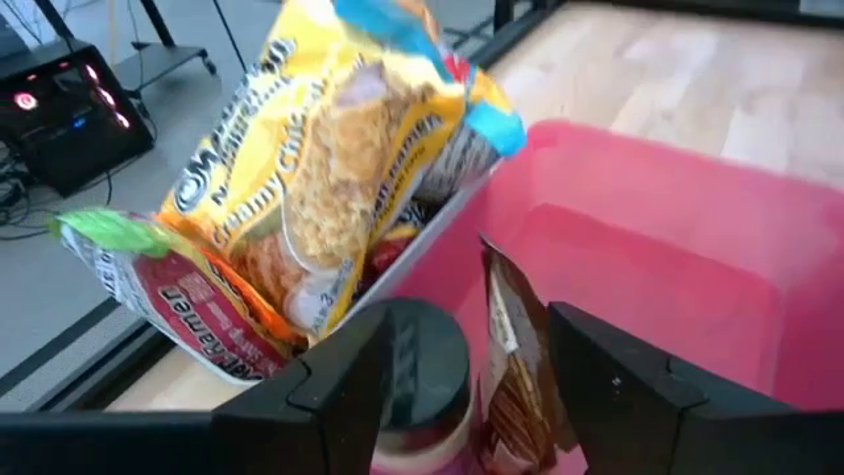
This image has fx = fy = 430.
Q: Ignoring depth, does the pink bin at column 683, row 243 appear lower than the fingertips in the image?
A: no
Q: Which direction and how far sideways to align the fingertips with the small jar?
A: 1.0cm left
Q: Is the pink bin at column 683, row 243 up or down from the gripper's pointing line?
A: down
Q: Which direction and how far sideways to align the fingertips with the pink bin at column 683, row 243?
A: 16.6cm right
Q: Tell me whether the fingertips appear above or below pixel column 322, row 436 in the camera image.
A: above
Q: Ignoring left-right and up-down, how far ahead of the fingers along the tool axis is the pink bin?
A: around 17.8cm
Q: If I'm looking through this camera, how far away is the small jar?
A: around 10.9cm
